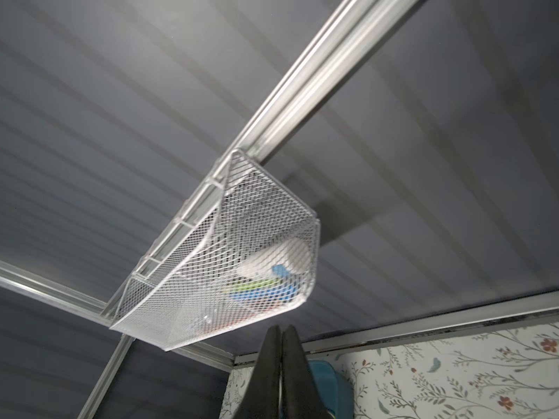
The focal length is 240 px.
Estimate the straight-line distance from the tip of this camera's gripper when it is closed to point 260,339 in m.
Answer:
0.730

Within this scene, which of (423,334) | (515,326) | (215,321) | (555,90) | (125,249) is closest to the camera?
(555,90)

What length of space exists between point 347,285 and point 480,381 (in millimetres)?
220

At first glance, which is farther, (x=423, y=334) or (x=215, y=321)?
(x=423, y=334)

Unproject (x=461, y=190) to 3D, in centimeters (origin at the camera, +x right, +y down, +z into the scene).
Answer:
(20.1, -1.9, 25.7)

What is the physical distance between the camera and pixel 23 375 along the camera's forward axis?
0.609 metres

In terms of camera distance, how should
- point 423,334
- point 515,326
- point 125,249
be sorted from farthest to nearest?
point 125,249 → point 423,334 → point 515,326

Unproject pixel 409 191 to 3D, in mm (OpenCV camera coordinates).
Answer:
(149, -20, 269)

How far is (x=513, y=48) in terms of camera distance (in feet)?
0.548

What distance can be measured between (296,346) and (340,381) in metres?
0.484

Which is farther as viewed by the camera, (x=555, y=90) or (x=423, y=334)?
(x=423, y=334)

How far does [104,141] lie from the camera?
0.290 m

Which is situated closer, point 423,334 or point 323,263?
point 323,263

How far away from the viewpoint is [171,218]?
0.379 m

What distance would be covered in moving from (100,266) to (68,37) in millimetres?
498

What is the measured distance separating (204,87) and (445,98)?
0.216m

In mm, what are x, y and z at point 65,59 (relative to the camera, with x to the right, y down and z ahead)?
(-207, -136, 226)

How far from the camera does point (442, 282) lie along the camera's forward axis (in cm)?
38.2

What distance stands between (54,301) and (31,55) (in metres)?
0.731

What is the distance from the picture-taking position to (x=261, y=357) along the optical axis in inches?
2.98

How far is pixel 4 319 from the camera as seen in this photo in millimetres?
629

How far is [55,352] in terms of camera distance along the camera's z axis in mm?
661

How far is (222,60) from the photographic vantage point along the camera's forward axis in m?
0.204

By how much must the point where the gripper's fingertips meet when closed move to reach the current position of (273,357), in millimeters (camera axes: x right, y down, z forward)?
(-2, -5, -20)

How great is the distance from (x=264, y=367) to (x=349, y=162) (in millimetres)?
222

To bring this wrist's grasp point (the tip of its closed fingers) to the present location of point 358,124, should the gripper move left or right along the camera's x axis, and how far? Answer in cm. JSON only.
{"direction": "right", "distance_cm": 7.7}

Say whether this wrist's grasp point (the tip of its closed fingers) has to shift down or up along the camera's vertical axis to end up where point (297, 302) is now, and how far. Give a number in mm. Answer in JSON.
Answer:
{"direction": "down", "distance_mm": 30}
